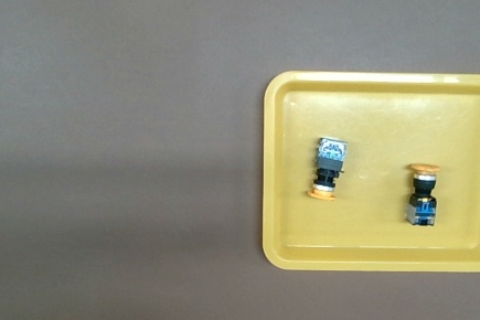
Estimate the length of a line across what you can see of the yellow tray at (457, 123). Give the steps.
True span ≈ 26.2 cm
Opposite edges: (390, 269), (394, 74)
Span in the image = √((394 - 390)² + (269 - 74)²) = 195 px
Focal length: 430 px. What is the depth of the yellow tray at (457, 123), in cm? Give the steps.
Distance from the camera = focal length × true span / span in the image = 430 × 26.2 / 195 = 57.8 cm
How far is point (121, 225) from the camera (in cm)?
60.0
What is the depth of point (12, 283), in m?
0.615
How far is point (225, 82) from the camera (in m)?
0.565
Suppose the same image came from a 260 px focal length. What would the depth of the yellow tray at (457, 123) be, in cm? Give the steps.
Distance from the camera = focal length × true span / span in the image = 260 × 26.2 / 195 = 34.9 cm
